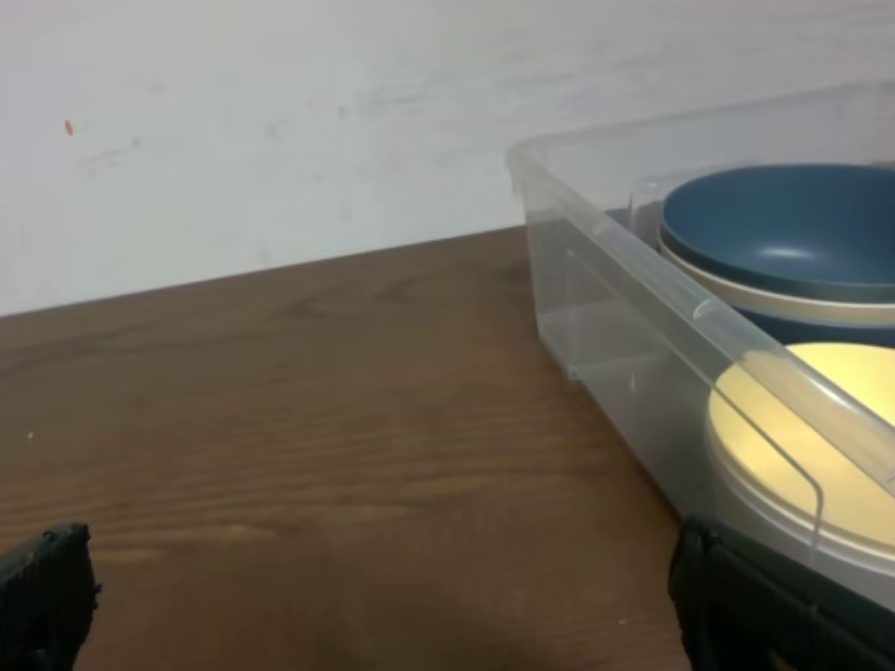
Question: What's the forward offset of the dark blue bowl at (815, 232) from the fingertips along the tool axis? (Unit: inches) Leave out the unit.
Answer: 12.3

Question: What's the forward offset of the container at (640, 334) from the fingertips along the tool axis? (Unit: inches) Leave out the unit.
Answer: 6.8

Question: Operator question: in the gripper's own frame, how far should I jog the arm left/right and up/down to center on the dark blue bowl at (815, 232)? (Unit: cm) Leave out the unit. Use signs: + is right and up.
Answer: [+29.2, -3.9]

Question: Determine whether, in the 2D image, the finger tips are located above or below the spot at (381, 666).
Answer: above

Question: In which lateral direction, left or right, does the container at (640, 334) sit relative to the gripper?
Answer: right

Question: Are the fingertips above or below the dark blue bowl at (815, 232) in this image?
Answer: below

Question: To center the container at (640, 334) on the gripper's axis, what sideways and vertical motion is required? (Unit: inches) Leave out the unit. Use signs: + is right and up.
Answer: [+4.8, -1.8]

